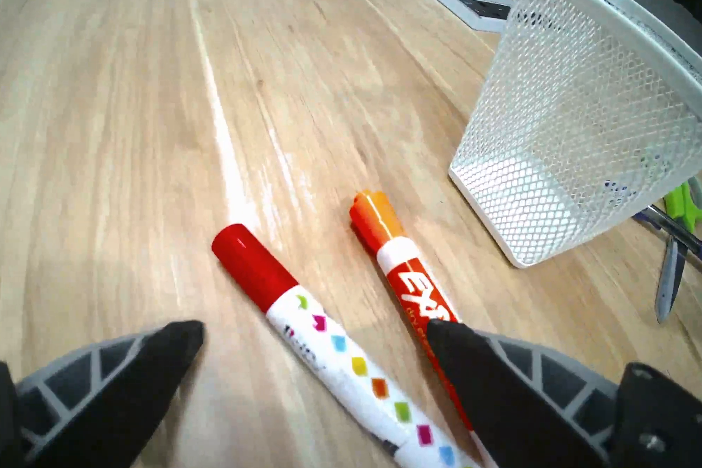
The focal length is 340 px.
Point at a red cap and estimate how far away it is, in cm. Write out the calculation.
Pixel: (253, 267)
Opposite edges: (234, 279), (267, 250)
Size in pixels = √((267 − 234)² + (279 − 250)²) = 44 px
Physical size ≈ 1.6 cm
Depth = focal length × physical size / size in pixels = 340 × 1.6 / 44 = 12.4 cm
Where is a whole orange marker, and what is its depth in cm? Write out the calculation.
Pixel: (421, 298)
Opposite edges: (407, 316), (444, 295)
Size in pixels = √((444 − 407)² + (316 − 295)²) = 43 px
Physical size ≈ 1.7 cm
Depth = focal length × physical size / size in pixels = 340 × 1.7 / 43 = 13.4 cm
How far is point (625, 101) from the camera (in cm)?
8.6
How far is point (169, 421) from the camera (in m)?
0.104
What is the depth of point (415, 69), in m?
0.250
